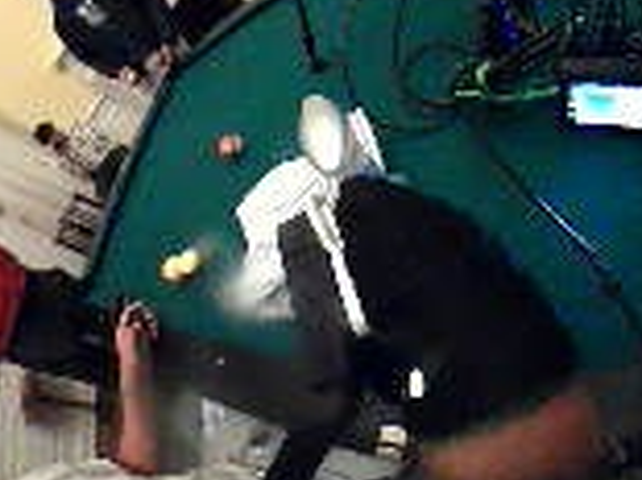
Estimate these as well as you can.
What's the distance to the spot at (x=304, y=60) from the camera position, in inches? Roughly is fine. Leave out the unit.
29

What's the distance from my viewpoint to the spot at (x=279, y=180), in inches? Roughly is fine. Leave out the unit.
21

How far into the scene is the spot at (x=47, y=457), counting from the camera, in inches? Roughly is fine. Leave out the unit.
58

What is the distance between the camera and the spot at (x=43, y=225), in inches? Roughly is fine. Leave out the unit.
85

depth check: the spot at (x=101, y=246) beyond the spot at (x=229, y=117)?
yes

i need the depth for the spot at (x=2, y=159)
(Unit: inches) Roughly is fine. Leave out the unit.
74

